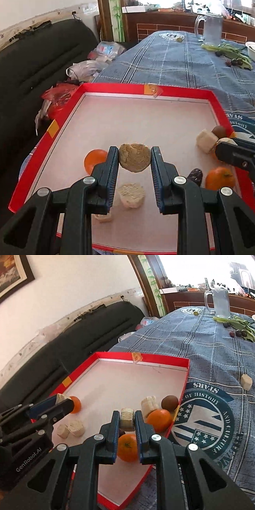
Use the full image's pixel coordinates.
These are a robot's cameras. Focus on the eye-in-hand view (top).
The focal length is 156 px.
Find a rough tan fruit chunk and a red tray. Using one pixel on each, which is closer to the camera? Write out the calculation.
Rough tan fruit chunk: at (135, 163), depth ≈ 11.1 cm
Red tray: at (187, 91), depth ≈ 28.2 cm
Depths: 11.1 < 28.2
Answer: rough tan fruit chunk
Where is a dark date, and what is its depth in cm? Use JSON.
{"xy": [195, 176], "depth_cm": 14.8}
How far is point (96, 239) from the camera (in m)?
0.112
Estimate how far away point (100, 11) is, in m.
1.294
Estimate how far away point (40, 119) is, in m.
0.728
